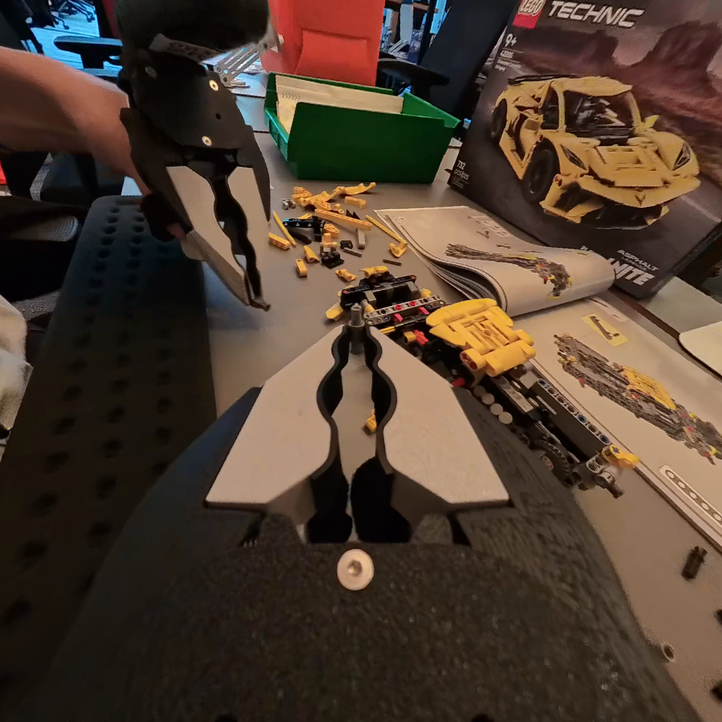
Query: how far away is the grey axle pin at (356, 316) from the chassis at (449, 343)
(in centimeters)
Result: 8.6 centimeters
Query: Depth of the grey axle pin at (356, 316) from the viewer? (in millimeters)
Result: 138 millimeters
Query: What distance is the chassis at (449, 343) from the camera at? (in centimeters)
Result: 19.9 centimeters
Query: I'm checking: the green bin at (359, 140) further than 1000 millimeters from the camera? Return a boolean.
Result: False
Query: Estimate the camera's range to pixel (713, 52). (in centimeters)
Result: 30.1 centimeters
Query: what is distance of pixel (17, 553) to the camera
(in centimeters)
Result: 12.8 centimeters
